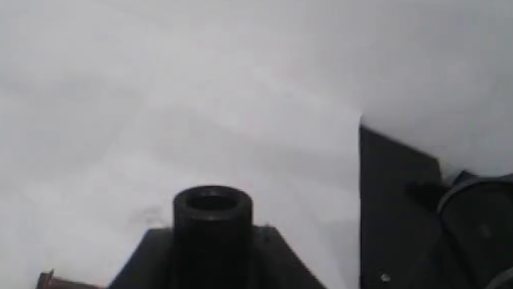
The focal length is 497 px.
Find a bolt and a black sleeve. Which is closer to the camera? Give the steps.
Bolt: at (69, 287), depth ~ 37.7 cm
Black sleeve: at (213, 283), depth ~ 10.4 cm
Depths: 10.4 < 37.7
Closer: black sleeve
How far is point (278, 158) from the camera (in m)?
0.567
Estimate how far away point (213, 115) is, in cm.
59.0
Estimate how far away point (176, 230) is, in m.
0.106
